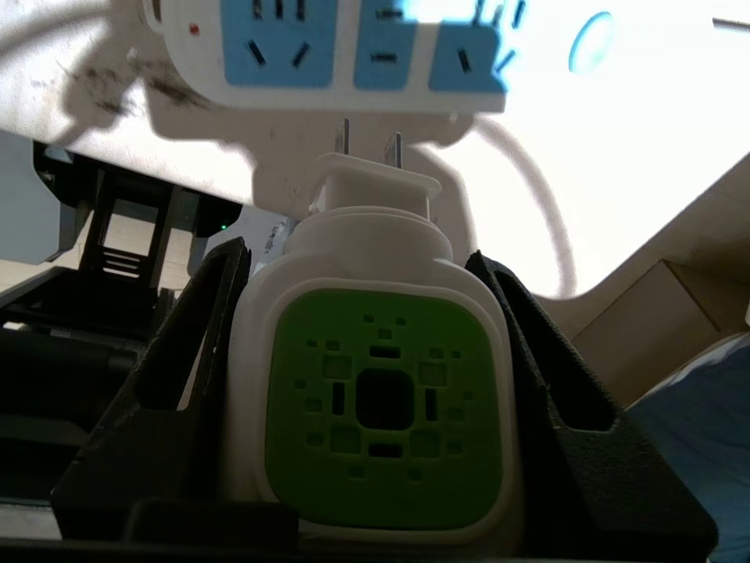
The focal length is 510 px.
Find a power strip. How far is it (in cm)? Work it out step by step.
Pixel: (377, 55)
Endpoints: (170, 56), (602, 56)
Size in the image = 602 - 170 = 432 px
True size ≈ 13.6 cm
Distance = focal length · true size / size in the image = 510 · 13.6 / 432 = 16.1 cm
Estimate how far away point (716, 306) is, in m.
1.19
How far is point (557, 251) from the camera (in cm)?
26.4
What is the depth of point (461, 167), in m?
0.23
